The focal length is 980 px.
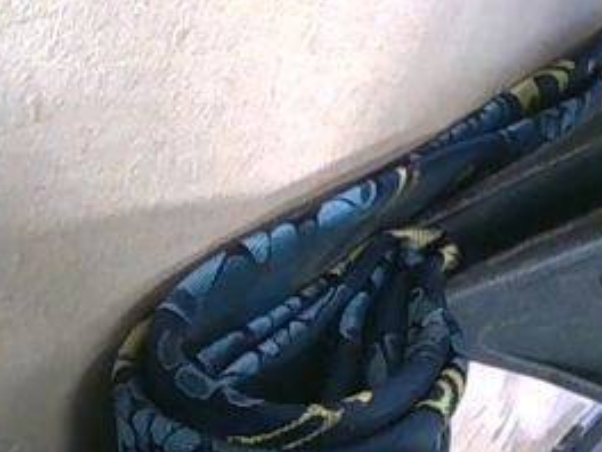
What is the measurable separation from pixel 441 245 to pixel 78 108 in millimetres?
87

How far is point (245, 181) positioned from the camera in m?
0.150

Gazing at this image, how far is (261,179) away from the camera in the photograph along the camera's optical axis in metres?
0.154

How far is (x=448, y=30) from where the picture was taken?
19.6 centimetres

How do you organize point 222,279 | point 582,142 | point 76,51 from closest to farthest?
point 76,51 < point 222,279 < point 582,142

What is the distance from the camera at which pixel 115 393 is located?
130 millimetres

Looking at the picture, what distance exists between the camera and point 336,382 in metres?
0.150

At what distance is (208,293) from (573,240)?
0.069 m

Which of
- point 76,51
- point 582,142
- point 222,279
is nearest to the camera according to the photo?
point 76,51

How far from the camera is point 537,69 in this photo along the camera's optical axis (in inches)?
9.94

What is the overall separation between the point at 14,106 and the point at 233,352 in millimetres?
52

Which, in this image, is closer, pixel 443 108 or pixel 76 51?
pixel 76 51

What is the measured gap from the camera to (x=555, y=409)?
0.460 meters

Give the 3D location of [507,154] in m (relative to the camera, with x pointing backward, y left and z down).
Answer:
(-0.219, -0.046, -0.016)

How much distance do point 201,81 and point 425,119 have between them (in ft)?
0.260

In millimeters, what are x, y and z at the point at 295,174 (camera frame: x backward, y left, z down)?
(-163, 1, -8)

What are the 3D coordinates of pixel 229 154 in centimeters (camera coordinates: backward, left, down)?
(-14.4, 1.0, -1.0)

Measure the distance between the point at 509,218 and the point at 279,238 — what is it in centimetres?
5.5

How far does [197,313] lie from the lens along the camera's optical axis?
14.1cm

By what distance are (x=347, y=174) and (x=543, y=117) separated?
0.254ft

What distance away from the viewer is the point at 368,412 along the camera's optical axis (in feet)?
0.436

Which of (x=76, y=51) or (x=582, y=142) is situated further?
(x=582, y=142)
